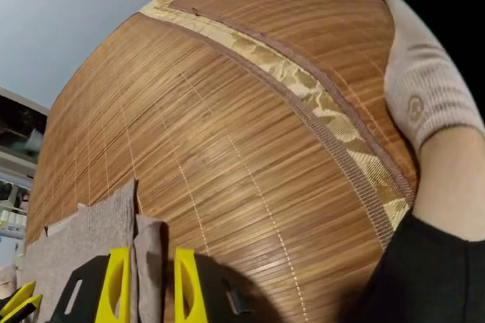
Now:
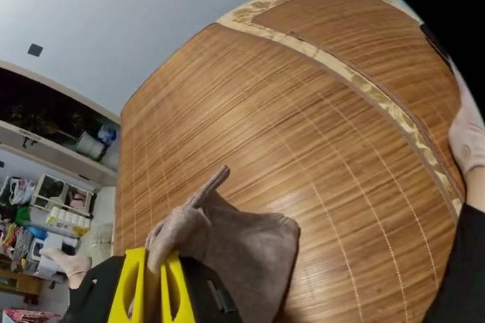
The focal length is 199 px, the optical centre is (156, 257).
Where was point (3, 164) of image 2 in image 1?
out of view
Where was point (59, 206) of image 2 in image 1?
[9, 209]
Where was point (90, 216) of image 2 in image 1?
hidden
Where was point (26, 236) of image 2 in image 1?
out of view
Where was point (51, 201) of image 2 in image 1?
[0, 204]
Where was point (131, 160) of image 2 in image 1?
[41, 169]
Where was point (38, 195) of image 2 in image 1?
out of view
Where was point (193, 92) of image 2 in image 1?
[90, 93]
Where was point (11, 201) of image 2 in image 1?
out of view
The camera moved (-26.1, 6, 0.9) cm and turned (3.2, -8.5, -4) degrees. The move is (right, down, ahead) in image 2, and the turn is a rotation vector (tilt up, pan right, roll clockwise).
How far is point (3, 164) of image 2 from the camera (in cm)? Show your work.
In image 1: out of view, so can't triangulate
Estimated depth ≈ 220.6 cm
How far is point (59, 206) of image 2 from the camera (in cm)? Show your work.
In image 1: (9, 209)
Lens distortion: too large to triangulate
Estimated depth ≈ 262.9 cm
